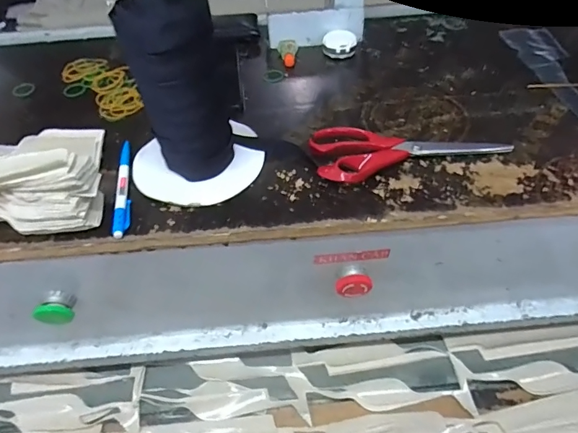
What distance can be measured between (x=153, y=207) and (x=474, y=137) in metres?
0.35

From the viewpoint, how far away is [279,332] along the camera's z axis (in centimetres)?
55.8

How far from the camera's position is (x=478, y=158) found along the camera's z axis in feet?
1.44

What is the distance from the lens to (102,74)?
1.938 ft

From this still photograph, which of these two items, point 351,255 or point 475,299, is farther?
point 475,299

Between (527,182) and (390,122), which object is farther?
(390,122)

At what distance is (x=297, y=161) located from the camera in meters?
0.45

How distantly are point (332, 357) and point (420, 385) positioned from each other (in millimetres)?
121

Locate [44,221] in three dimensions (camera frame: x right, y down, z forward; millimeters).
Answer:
(-221, 4, 390)

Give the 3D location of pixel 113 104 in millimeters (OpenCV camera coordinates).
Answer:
(-218, -139, 533)

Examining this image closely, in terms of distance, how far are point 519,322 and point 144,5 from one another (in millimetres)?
564

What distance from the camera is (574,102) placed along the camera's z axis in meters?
0.49

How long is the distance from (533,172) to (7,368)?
0.67m

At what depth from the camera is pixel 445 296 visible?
56.7 centimetres

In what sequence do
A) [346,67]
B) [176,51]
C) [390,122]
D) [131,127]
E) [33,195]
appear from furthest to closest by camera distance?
[346,67]
[131,127]
[390,122]
[33,195]
[176,51]

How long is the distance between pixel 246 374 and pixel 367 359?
6.68 inches

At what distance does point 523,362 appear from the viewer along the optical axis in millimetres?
564

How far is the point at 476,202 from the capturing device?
0.40m

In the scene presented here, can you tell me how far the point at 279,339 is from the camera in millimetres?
555

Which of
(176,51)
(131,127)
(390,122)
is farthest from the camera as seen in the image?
(131,127)

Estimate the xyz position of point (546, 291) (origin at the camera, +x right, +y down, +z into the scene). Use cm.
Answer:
(33.7, 9.9, 54.3)

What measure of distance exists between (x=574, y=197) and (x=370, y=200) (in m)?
0.19
